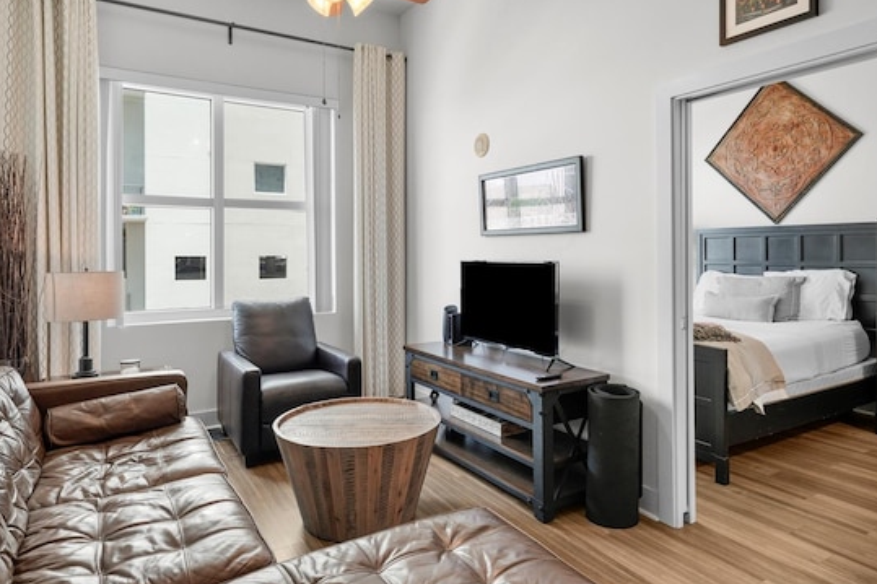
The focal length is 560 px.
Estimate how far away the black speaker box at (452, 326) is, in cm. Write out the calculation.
Edges: (452, 305), (451, 344)
True size ≈ 26.1 cm
Size in the image = √((452 − 451)² + (344 − 305)²) = 39 px
Distance = focal length × true size ÷ size in the image = 560 × 26.1 ÷ 39 = 374.8 cm
